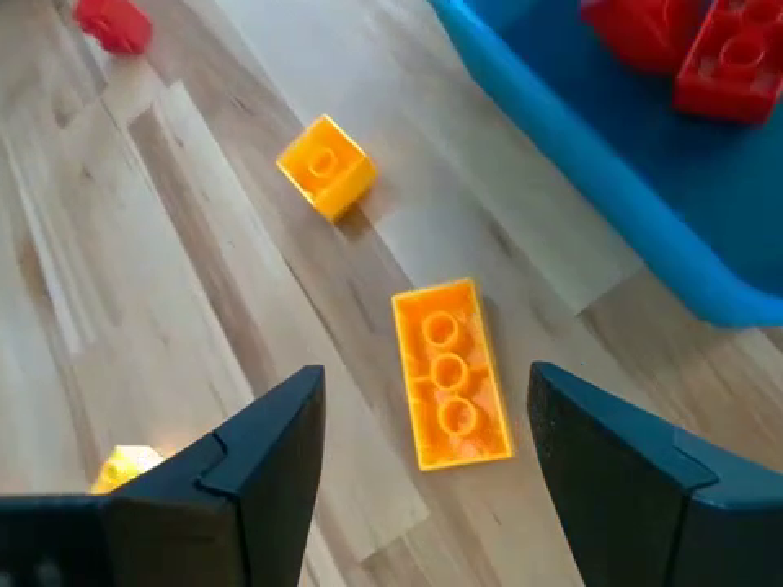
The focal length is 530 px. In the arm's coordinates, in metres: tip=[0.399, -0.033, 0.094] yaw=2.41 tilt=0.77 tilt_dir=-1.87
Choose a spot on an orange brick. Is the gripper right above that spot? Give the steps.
Orange brick: at (452, 393)
Where the gripper would land: (502, 421)
Error right in the image ≈ -0.017 m
Error up in the image ≈ 0.010 m
Image right, in the arm's axes = (cos(yaw), sin(yaw)) = (cos(2.41), sin(2.41)) = (-0.744, 0.668)
Image up, in the arm's axes = (-sin(yaw), cos(yaw)) = (-0.668, -0.744)
Move = error right × image right + error up × image up = -0.017 × (-0.744, 0.668) + 0.010 × (-0.668, -0.744) = (0.006, -0.019) m
Goal = tip + move = (0.399, -0.033) + (0.006, -0.019) = (0.405, -0.052) m
Length of the move = √(0.006² + (-0.019)²) = 0.01992 m
Lined up (within 0.02 m)? 0.01992 < 0.02, so yes
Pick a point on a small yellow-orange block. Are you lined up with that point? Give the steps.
Small yellow-orange block: at (325, 167)
Where the gripper would land: (502, 421)
Error right in the image ≈ -0.071 m
Error up in the image ≈ 0.115 m
Image right, in the arm's axes = (cos(yaw), sin(yaw)) = (cos(2.41), sin(2.41)) = (-0.744, 0.668)
Image up, in the arm's axes = (-sin(yaw), cos(yaw)) = (-0.668, -0.744)
Move = error right × image right + error up × image up = -0.071 × (-0.744, 0.668) + 0.115 × (-0.668, -0.744) = (-0.024, -0.133) m
Goal = tip + move = (0.399, -0.033) + (-0.024, -0.133) = (0.375, -0.166) m
Length of the move = √((-0.024)² + (-0.133)²) = 0.135 m
Lined up (within 0.02 m)? 0.135 ≥ 0.02, so no
